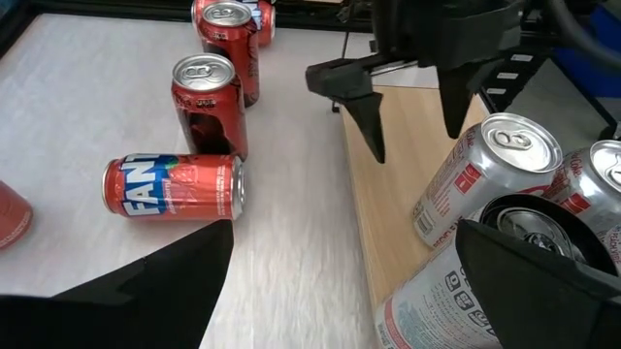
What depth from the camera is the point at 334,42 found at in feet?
1.821

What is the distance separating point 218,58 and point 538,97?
2156 mm

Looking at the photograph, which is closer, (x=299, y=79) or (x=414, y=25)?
(x=414, y=25)

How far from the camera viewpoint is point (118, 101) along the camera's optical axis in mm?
416

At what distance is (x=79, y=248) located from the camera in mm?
299

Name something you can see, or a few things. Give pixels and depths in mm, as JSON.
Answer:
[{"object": "red Fanta can", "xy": [175, 186], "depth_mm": 282}]

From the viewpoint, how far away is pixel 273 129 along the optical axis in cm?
41.8

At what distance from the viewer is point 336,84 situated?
23.6 cm

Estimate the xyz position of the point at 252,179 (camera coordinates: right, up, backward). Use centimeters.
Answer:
(-7.1, -0.3, -36.8)

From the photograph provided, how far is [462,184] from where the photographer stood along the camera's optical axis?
22.8 centimetres

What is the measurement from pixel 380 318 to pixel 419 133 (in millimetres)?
226

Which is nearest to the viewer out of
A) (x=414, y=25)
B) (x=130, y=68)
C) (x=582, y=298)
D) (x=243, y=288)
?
(x=582, y=298)

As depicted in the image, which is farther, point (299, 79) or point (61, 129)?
point (299, 79)

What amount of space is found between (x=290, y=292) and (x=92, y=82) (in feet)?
1.292

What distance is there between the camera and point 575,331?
6.3 centimetres

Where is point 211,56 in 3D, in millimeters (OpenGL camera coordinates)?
(-97, 114, -295)

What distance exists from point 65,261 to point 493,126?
1.257 ft

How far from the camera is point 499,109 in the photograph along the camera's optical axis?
0.744 meters
